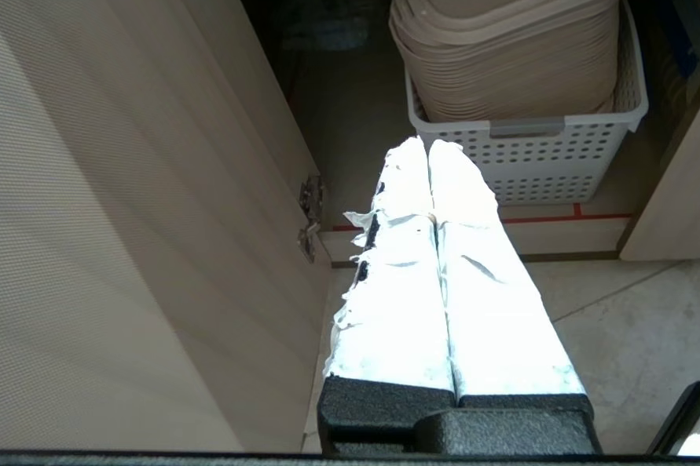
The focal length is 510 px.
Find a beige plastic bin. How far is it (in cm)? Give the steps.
Pixel: (503, 5)
Edges: (390, 26), (618, 10)
Span in pixels = √((618 - 390)² + (26 - 10)²) = 229 px
Actual span ≈ 22.9 cm
Depth = focal length × actual span / span in pixels = 510 × 22.9 / 229 = 51.0 cm
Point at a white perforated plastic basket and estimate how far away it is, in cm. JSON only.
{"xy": [542, 158], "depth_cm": 62.3}
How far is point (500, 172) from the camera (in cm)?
66.2
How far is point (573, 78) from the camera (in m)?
0.564
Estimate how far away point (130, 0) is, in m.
0.324
